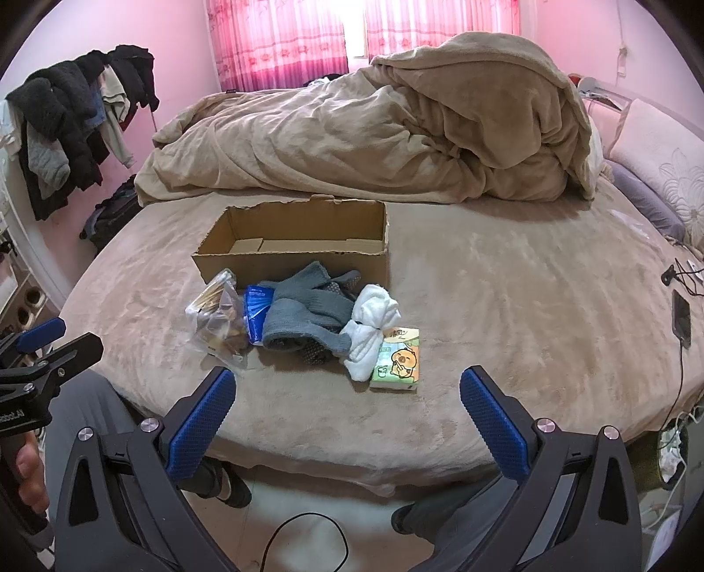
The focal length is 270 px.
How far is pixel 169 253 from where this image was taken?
44.7 cm

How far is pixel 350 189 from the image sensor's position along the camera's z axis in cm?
51.5

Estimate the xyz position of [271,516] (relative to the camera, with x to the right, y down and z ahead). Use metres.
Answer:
(-0.199, 0.596, 0.501)

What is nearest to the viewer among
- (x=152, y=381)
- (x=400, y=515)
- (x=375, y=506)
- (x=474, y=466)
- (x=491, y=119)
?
(x=474, y=466)

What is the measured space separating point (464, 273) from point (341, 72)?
2675mm

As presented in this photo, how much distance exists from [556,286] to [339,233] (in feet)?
1.17

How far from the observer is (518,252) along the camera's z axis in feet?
1.27

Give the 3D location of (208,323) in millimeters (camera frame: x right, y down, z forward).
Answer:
(-154, 39, 271)

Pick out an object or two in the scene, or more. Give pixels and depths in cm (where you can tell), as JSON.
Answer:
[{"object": "bed", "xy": [506, 273], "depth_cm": 35.7}, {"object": "blue packet", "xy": [255, 308], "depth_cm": 28.4}, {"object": "empty cardboard box", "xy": [299, 246]}]

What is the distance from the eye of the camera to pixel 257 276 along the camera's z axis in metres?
0.33

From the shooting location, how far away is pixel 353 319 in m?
0.28

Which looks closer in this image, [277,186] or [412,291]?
[412,291]

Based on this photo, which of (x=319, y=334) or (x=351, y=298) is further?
(x=351, y=298)

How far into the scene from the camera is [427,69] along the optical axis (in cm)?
34.9

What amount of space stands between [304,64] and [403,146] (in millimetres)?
2494

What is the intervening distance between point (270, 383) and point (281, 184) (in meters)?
0.43

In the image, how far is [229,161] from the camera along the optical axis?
0.54m

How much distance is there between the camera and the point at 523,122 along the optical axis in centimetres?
32.5
